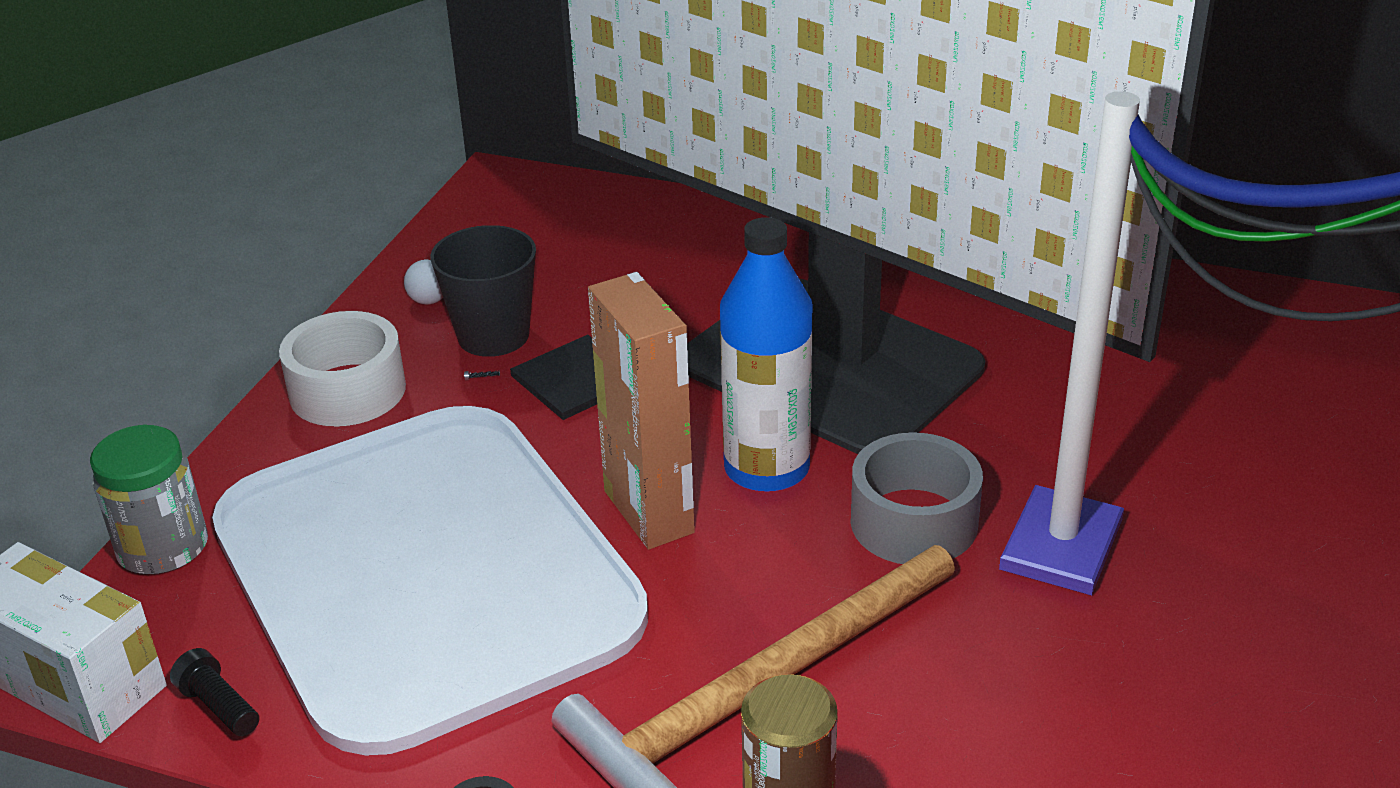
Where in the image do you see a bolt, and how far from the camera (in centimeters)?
(213, 690), 108.9 centimeters

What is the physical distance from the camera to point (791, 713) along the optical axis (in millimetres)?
913

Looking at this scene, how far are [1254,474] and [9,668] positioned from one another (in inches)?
35.59

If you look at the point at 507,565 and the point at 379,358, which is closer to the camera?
the point at 507,565

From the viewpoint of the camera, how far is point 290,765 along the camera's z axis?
1068 mm

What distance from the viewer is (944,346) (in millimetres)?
1401

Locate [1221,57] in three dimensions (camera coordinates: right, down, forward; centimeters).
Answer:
(43.7, -28.2, 139.5)

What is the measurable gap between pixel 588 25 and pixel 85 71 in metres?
2.341

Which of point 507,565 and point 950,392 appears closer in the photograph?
point 507,565

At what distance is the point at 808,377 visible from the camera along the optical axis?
123.2 centimetres

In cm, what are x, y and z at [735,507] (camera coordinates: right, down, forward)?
(2.7, 8.6, 125.8)

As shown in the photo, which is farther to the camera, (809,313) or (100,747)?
(809,313)

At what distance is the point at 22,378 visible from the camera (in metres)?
2.677

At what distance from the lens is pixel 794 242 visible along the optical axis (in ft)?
5.115

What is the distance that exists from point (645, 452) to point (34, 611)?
1.358ft

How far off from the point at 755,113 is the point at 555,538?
0.367 meters

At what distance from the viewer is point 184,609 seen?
1.186 m

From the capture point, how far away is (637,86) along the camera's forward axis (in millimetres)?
1377
